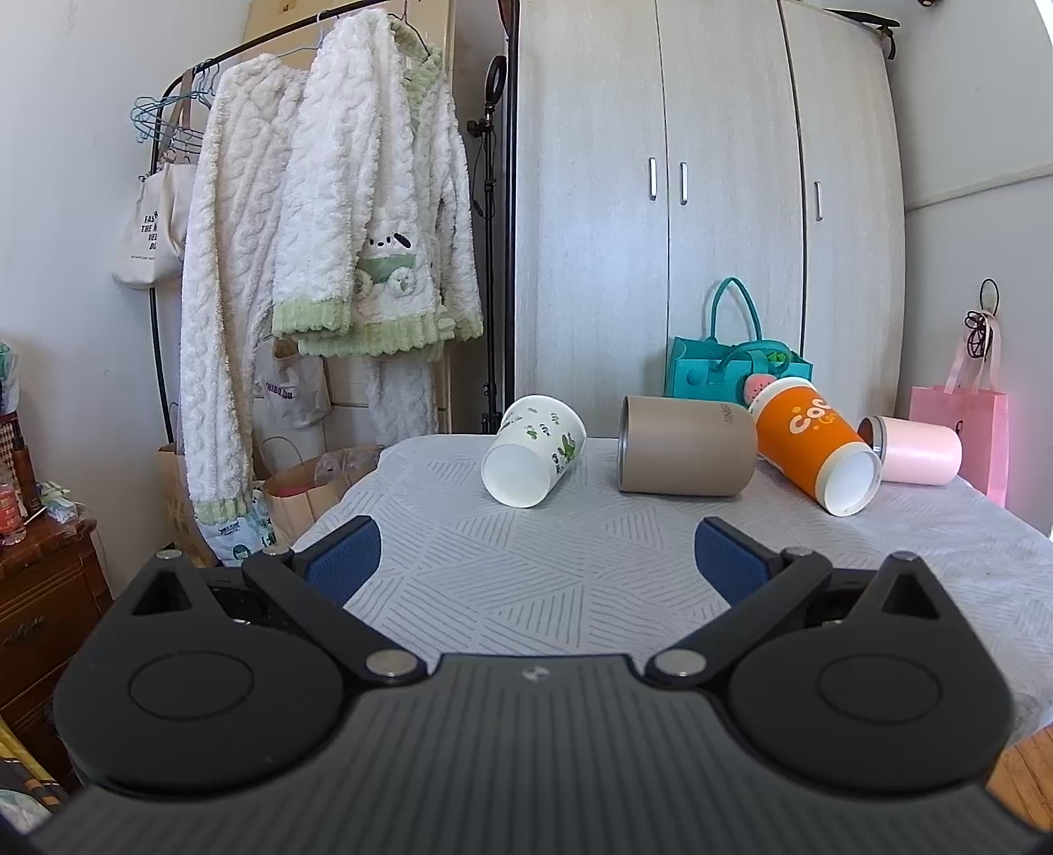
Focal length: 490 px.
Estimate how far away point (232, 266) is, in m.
0.750
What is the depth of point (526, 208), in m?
1.013
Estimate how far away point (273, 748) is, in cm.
3.9
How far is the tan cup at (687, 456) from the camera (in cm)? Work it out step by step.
Real size ≈ 7.3 cm
Opposite edges: (685, 496), (690, 400)
Size in pixels = √((690 - 685)² + (496 - 400)²) = 96 px
Depth = focal length × real size / size in pixels = 490 × 7.3 / 96 = 37.3 cm
